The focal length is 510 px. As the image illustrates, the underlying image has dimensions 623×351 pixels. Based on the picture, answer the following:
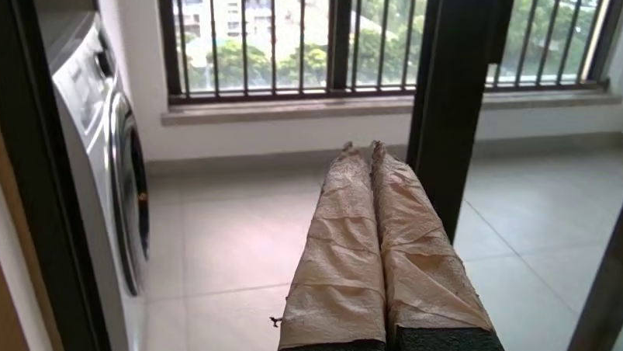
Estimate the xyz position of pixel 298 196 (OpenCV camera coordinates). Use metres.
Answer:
(-0.050, 0.083, 1.992)

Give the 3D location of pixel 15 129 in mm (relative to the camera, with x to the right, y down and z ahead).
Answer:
(-270, -42, 467)

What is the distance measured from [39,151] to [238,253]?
1.233m

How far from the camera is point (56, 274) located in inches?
21.49

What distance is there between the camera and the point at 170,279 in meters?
1.557

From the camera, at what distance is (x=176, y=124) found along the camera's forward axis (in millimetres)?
1974

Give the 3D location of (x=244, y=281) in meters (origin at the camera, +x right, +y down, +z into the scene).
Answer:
(-0.208, 0.334, 1.579)

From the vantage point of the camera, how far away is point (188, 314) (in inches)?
56.94

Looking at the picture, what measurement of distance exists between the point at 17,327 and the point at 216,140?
1.630 meters

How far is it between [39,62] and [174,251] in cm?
126.3

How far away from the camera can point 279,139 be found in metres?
2.159

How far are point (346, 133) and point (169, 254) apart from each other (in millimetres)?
955

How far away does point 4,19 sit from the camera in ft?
1.397

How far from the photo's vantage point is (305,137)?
2.190 metres

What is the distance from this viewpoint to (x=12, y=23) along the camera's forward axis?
0.429m

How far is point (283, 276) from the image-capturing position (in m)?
1.603
